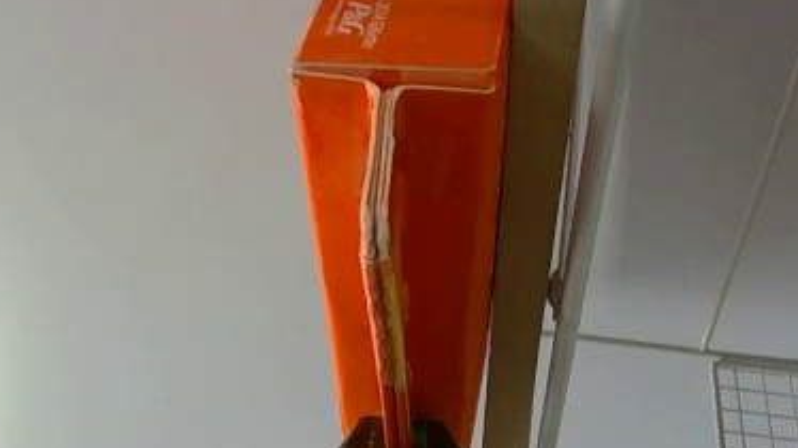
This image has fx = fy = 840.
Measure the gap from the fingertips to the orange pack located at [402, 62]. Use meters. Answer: 0.071
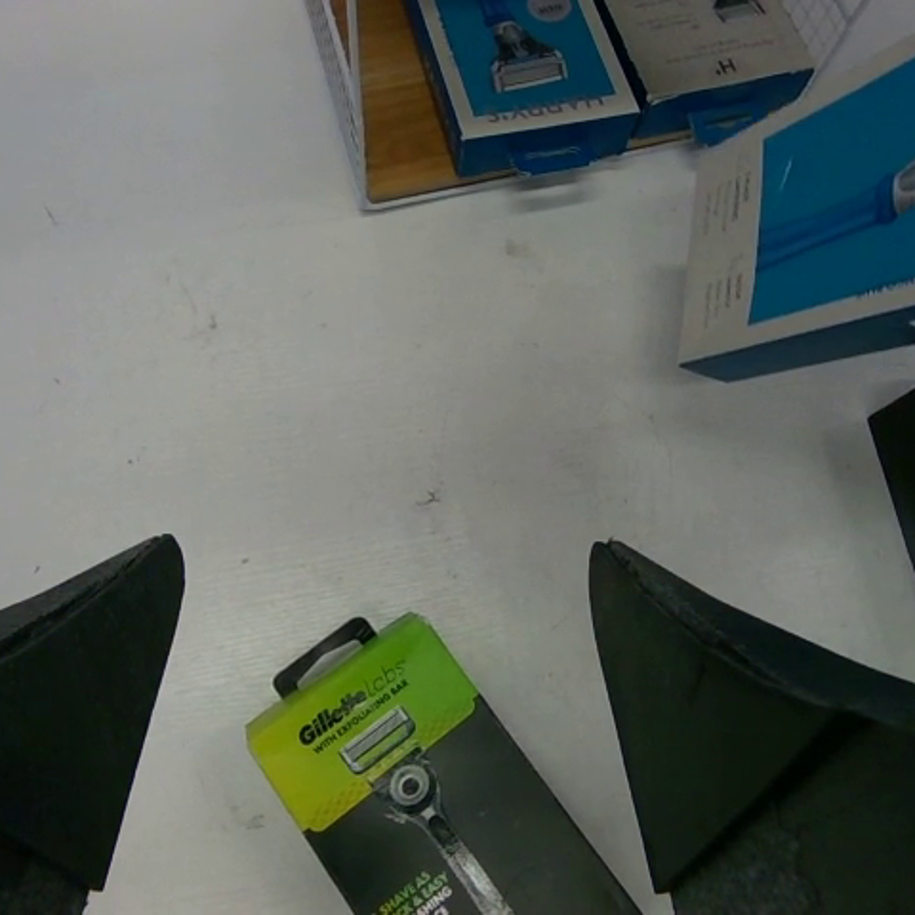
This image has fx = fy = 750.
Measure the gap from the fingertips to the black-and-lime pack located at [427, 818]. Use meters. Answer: 0.218
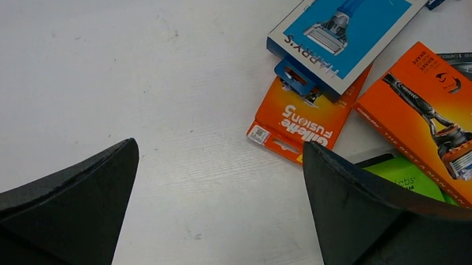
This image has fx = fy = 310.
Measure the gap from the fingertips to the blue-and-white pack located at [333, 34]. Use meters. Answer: 0.271
